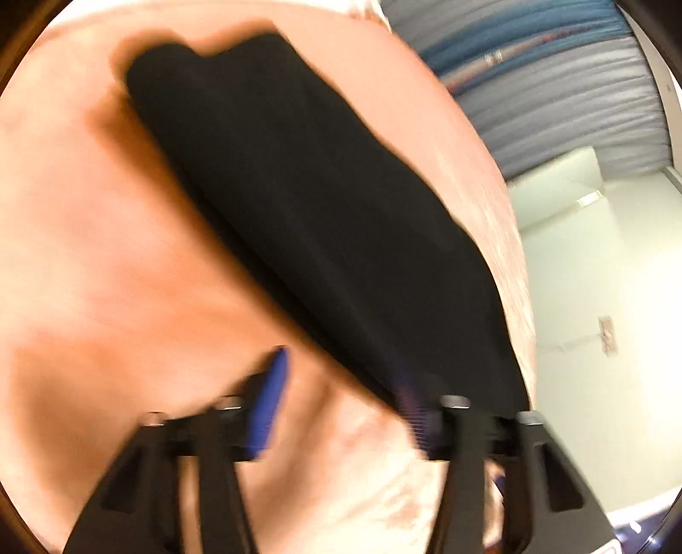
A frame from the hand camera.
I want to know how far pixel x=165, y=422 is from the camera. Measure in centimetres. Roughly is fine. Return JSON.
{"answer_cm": 7}
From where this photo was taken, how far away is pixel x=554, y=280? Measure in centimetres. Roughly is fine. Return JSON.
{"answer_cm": 146}
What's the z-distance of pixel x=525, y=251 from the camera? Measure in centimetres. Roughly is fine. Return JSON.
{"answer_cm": 181}
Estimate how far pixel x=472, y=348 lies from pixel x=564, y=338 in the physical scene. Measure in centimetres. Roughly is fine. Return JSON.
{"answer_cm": 157}
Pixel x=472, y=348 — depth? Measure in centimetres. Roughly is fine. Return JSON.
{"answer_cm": 27}
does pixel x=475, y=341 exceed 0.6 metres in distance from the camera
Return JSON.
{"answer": false}
